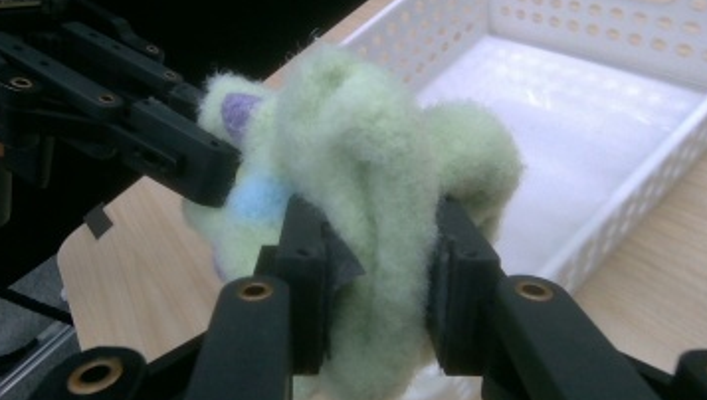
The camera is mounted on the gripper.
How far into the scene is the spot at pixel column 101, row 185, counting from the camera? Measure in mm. 1042 millimeters
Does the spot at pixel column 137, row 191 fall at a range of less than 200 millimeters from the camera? no
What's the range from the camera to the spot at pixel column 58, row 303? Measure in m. 1.246 meters
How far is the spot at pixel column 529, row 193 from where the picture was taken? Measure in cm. 28.1 centimeters
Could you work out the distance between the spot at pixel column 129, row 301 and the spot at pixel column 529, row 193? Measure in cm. 30.4 centimeters
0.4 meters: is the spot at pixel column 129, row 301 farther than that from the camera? no
